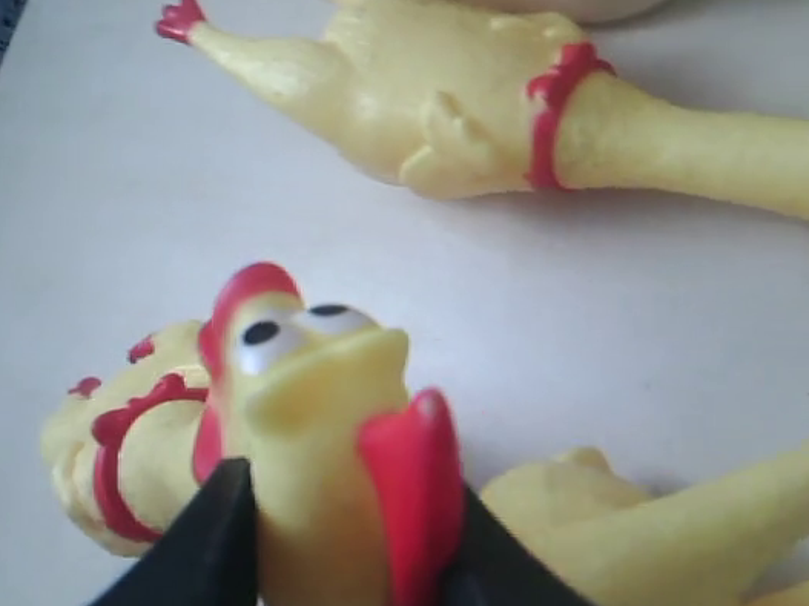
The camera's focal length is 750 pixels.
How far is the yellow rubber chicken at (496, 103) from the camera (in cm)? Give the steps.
Real size ≈ 6.6 cm
Edges: (470, 196), (521, 16)
Size in pixels = √((521 − 470)² + (196 − 16)²) = 187 px
Depth = focal length × real size ÷ size in pixels = 750 × 6.6 ÷ 187 = 26.5 cm
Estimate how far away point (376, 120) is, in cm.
28.2
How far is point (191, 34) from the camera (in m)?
0.348
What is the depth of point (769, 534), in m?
0.160
